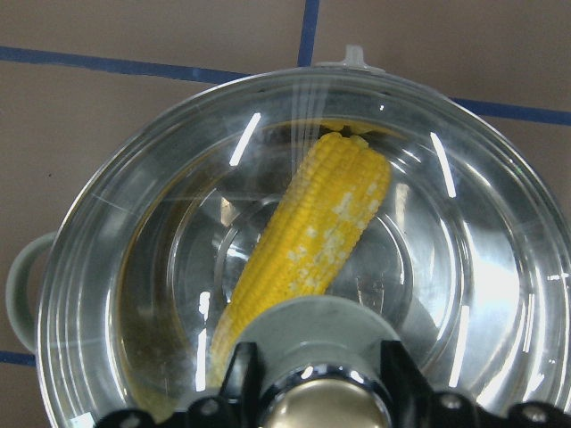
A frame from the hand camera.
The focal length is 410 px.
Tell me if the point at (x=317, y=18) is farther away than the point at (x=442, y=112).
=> Yes.
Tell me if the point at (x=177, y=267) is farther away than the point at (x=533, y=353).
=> Yes.
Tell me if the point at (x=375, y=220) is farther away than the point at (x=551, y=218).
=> Yes.
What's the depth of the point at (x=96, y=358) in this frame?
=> 0.196 metres.
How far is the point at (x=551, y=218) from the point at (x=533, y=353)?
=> 0.069 metres.
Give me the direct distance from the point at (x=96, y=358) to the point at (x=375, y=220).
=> 0.183 metres.
